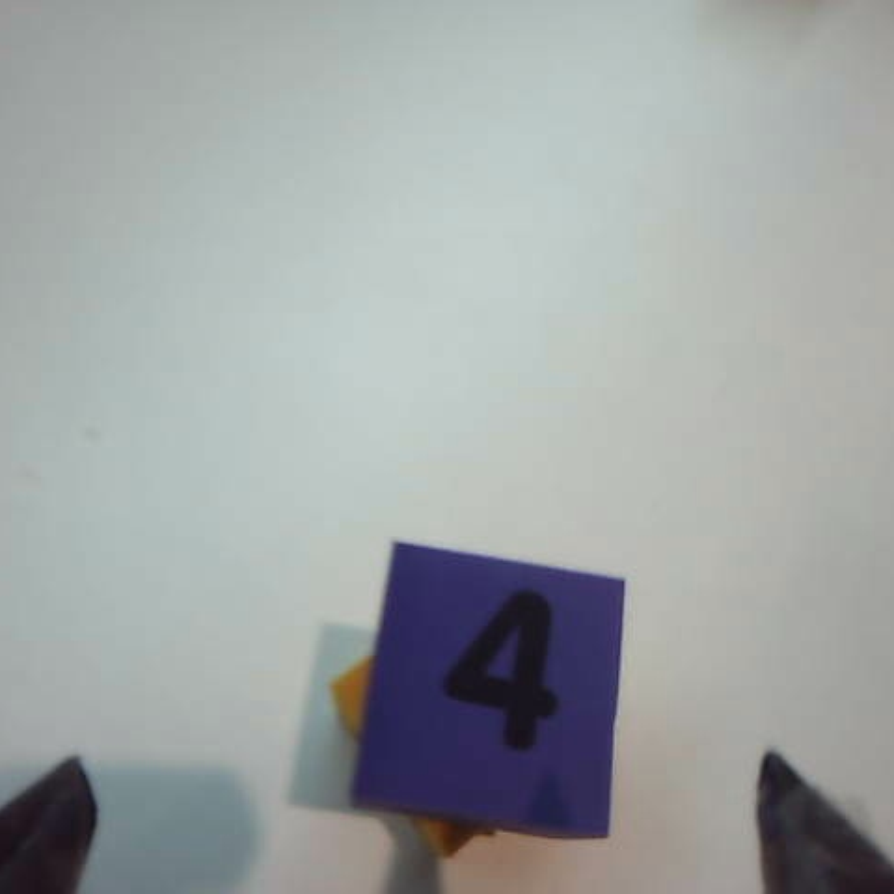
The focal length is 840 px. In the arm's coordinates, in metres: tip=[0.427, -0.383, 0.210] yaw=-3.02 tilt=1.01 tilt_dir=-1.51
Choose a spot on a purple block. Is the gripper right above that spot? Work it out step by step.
Purple block: at (494, 690)
Going straight down, the gripper lands at: (407, 865)
Offset right in the image ≈ 0.014 m
Offset up in the image ≈ 0.027 m
Image right, in the arm's axes = (cos(yaw), sin(yaw)) = (cos(-3.02), sin(-3.02)) = (-0.993, -0.121)
Image up, in the arm's axes = (-sin(yaw), cos(yaw)) = (0.121, -0.993)
Move = offset right × image right + offset up × image up = 0.014 × (-0.993, -0.121) + 0.027 × (0.121, -0.993) = (-0.011, -0.029) m
Goal = tip + move = (0.427, -0.383) + (-0.011, -0.029) = (0.416, -0.412) m
Distance to move = √((-0.011)² + (-0.029)²) = 0.031 m
Lined up (within 0.02 m)? 0.031 ≥ 0.02, so no
